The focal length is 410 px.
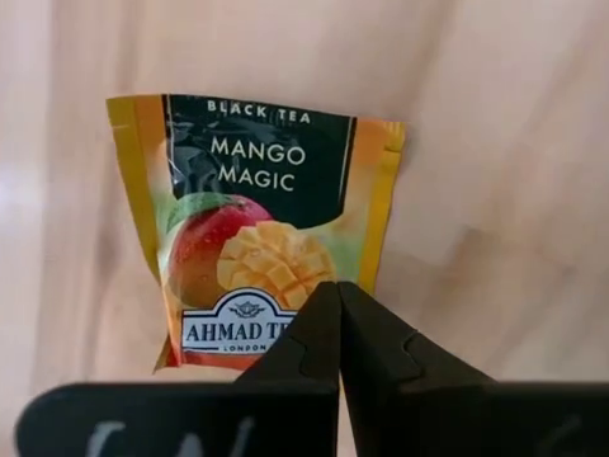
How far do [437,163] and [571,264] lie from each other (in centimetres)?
3.4

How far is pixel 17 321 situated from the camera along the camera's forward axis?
0.122 m

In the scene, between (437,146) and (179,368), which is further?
(179,368)

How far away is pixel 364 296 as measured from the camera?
0.093m

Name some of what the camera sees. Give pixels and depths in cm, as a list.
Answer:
- Mango Magic black tea sachet (260, 229): 9.1 cm

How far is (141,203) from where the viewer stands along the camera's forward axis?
92mm

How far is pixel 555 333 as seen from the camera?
86 mm

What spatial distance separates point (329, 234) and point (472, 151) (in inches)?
1.32

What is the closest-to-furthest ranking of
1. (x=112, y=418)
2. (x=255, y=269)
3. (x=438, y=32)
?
(x=112, y=418) < (x=438, y=32) < (x=255, y=269)

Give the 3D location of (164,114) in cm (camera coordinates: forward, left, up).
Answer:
(8.2, 2.8, 2.3)

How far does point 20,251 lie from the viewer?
110 mm

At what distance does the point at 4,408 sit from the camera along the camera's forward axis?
0.467 feet

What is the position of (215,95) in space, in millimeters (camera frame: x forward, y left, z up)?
(84, 18, 27)

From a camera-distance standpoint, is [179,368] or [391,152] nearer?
[391,152]

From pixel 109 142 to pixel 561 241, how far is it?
98mm

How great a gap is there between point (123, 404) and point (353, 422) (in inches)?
2.45

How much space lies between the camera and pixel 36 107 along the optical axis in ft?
0.307

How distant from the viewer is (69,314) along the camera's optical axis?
11.6cm
